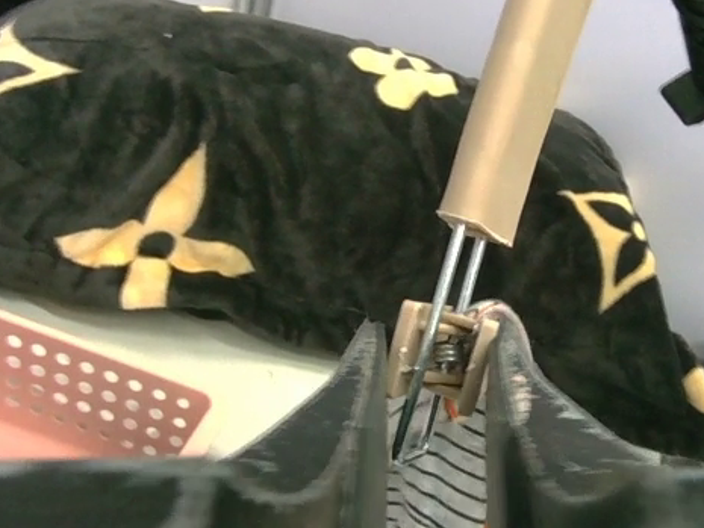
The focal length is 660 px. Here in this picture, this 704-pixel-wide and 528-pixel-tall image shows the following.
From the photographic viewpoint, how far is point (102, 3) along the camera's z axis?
546 millimetres

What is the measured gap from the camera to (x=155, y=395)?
1.310 feet

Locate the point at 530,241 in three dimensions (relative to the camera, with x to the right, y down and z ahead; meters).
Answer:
(0.146, -0.018, 0.518)

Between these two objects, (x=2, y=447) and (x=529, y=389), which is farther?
(x=2, y=447)

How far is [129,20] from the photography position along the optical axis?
1.718 feet

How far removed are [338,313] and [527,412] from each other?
0.44 meters

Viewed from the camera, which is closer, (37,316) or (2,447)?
(2,447)

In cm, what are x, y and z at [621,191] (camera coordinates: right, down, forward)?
(24.1, -6.5, 55.8)

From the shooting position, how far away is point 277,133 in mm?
494

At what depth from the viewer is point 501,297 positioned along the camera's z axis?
0.53 metres

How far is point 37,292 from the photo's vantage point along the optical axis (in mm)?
522

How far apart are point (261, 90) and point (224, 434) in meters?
0.25

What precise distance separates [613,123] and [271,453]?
73.9 cm

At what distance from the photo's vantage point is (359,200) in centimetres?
50.6

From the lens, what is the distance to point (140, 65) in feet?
1.60

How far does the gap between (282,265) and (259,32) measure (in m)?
0.20

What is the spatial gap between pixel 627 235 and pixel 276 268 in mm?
285

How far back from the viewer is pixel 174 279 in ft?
1.64

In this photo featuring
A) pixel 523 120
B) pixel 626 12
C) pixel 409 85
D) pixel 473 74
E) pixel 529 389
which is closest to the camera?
pixel 529 389

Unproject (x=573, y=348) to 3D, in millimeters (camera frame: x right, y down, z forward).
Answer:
(185, 71, 529)

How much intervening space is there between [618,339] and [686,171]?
0.30m

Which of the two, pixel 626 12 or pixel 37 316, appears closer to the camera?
pixel 37 316

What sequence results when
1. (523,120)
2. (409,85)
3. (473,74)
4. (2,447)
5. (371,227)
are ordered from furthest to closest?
(473,74)
(409,85)
(371,227)
(2,447)
(523,120)
